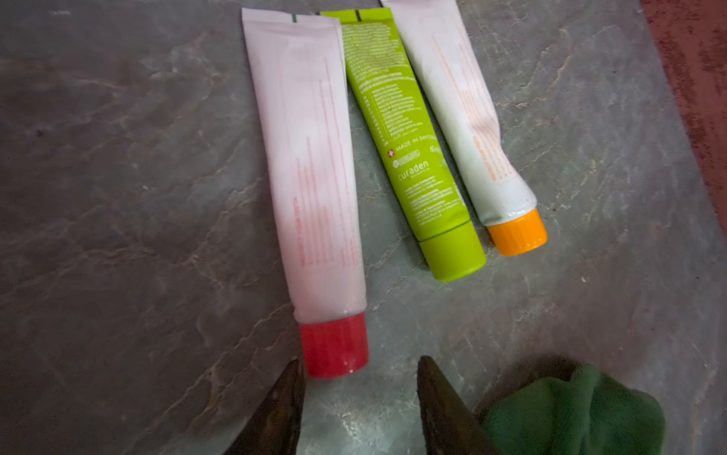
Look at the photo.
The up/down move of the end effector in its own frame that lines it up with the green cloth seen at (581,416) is 6.4 cm down.
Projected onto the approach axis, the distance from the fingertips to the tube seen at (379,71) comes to 9.5 cm.
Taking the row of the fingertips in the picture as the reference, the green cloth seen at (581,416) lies below it.
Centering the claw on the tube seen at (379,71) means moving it 1.0 cm to the right and 9.5 cm up.
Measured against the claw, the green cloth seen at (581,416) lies right.
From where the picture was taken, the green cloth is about 14.1 cm away.
